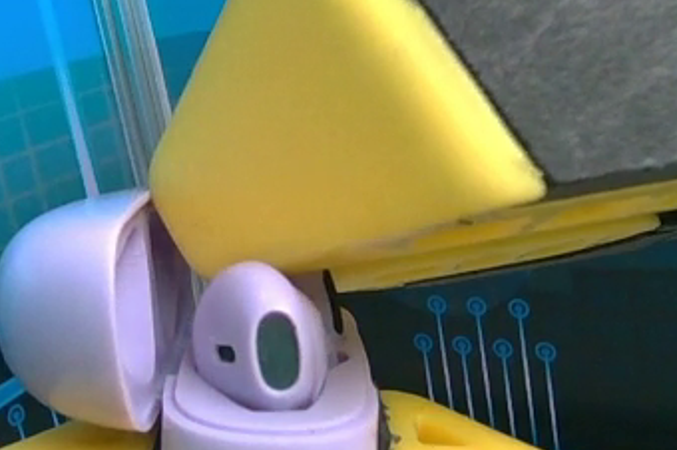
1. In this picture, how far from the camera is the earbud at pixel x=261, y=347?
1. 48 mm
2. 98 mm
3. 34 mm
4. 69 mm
4. 69 mm
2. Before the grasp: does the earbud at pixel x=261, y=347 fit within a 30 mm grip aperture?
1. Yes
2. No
1. Yes
